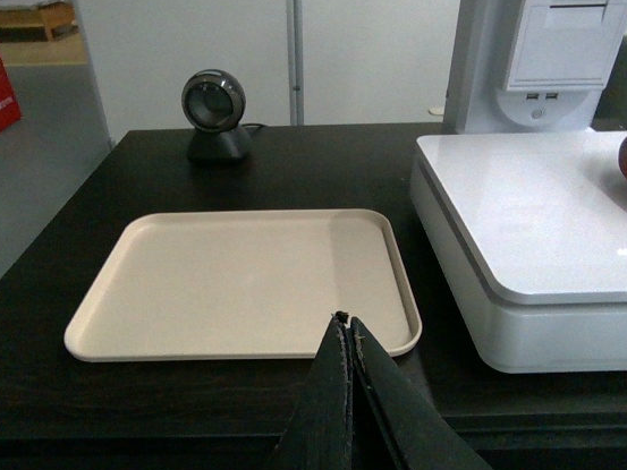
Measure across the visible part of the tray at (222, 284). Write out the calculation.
True span ≈ 30.1 cm
Opposite edges: (90, 287), (407, 282)
Apparent span = √((407 − 90)² + (287 − 282)²) = 317 px
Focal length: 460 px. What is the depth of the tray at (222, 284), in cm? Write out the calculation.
Depth = focal length × true span ÷ apparent span = 460 × 30.1 ÷ 317 = 43.7 cm
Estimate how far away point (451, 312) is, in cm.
40.5
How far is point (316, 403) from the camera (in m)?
0.073
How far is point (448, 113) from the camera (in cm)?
65.4
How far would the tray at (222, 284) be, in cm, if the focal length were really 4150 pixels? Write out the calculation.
Depth = focal length × true span ÷ apparent span = 4150 × 30.1 ÷ 317 = 394.1 cm
